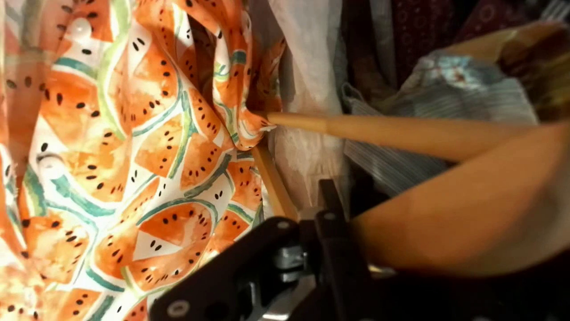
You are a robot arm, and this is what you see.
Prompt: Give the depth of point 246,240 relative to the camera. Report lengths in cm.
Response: 10.9 cm.

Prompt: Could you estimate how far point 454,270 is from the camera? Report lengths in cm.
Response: 8.8 cm.

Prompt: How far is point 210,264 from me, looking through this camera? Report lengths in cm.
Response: 9.8 cm.

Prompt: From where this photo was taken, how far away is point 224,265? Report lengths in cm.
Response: 9.7 cm.

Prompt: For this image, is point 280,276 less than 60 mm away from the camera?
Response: No.

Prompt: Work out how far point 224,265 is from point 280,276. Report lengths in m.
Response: 0.032 m.

